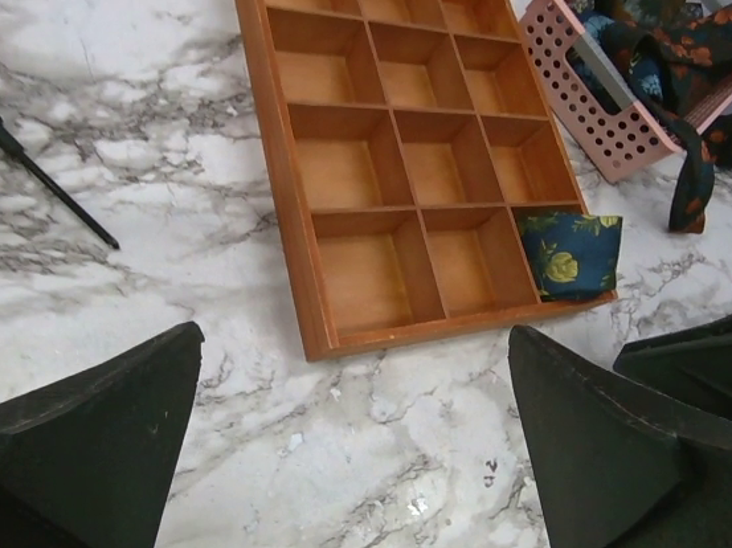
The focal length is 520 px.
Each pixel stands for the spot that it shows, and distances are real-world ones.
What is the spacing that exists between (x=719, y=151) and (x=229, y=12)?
23.44 inches

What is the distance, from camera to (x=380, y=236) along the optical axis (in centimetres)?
40.6

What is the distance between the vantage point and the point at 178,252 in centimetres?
34.3

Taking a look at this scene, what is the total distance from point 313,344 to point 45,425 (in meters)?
0.257

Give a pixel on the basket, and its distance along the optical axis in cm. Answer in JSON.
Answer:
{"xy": [579, 73], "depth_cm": 50.4}

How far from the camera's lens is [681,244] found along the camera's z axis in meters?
0.563

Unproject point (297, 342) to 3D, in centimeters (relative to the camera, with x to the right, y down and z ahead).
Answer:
(-4.7, 4.6, 35.6)

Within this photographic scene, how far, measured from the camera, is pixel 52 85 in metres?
0.347

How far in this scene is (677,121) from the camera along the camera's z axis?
0.479 metres

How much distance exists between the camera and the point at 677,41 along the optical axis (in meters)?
0.576

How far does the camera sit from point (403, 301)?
1.297 ft

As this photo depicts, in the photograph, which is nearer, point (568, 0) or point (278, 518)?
point (278, 518)

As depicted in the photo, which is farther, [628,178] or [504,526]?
[628,178]

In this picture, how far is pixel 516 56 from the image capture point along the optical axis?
1.618 feet

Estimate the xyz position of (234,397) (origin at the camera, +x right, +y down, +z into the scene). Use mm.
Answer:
(-82, 78, 328)

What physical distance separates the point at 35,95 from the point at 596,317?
477 millimetres

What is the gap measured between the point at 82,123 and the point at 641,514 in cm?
38.0
